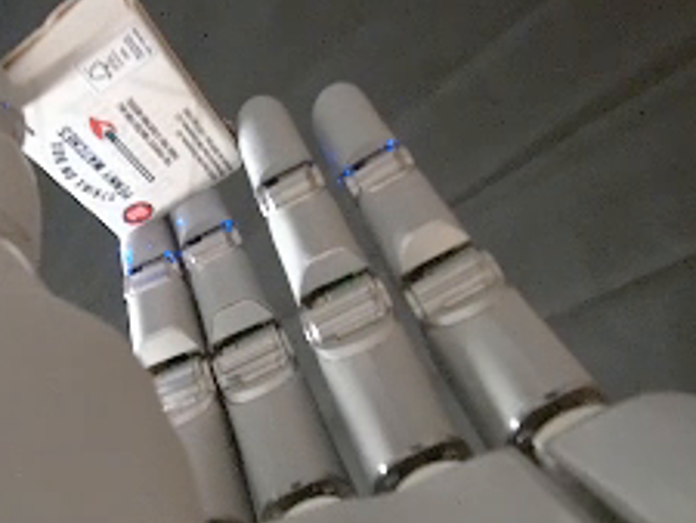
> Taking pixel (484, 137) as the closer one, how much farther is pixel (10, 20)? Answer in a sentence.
Along the viewing axis, pixel (10, 20) lies beyond pixel (484, 137) by 0.293 m.
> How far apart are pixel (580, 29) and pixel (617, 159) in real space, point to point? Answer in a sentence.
Measured in 3D, the distance from pixel (580, 29) to pixel (617, 159) is 0.091 m.
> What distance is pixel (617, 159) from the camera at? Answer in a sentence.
In camera coordinates, pixel (617, 159) has a depth of 0.515 m.
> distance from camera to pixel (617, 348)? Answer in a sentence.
Pixel (617, 348) sits 0.499 m from the camera.
